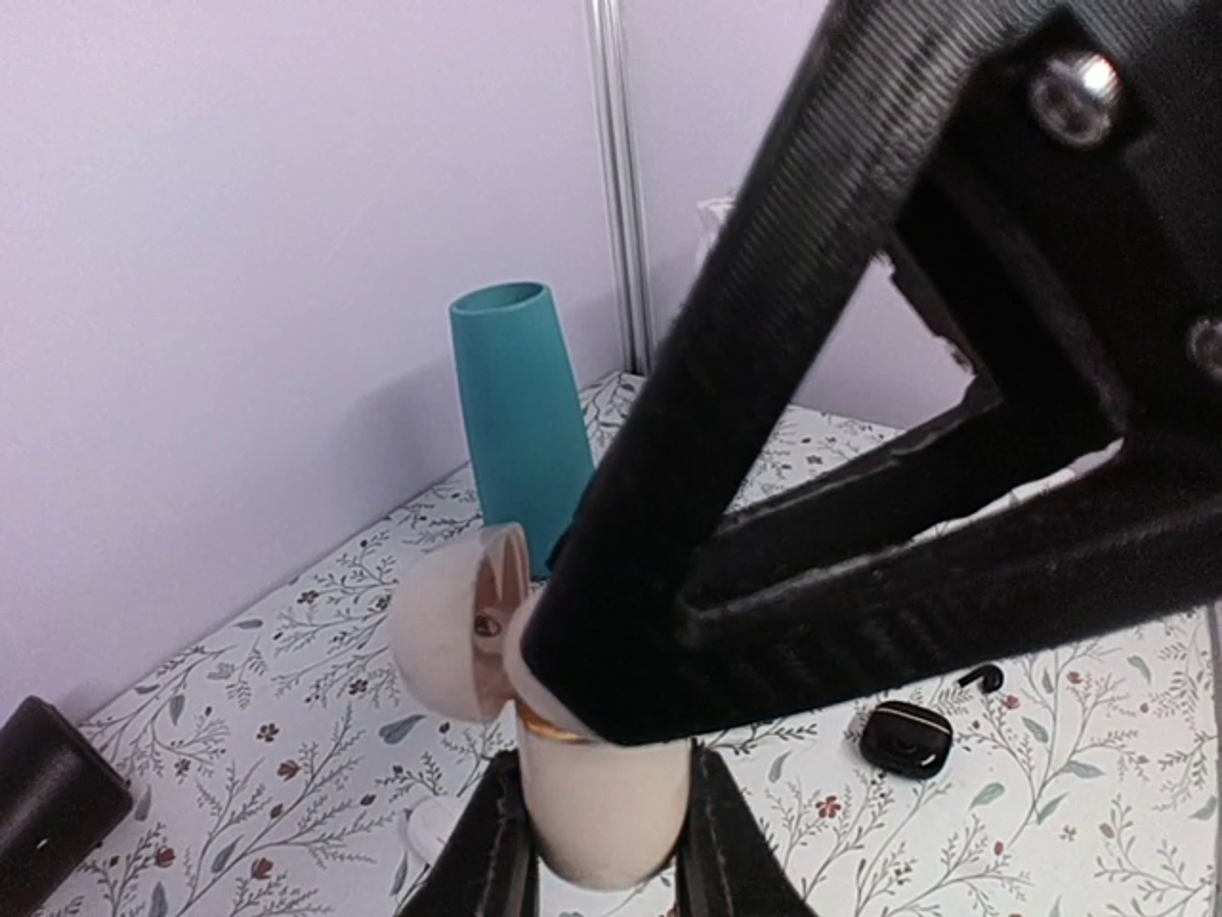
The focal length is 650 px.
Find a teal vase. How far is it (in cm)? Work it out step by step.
Position in the image: (524, 421)
Edge pixels: (469, 442), (583, 418)
Size in the image = sqrt((583 - 469)^2 + (442 - 418)^2) = 116 px
True size: about 8.4 cm
Depth = focal length * true size / size in the image = 650 * 8.4 / 116 = 47.1 cm
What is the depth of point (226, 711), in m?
0.393
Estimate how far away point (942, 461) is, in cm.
7.5
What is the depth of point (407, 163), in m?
0.535
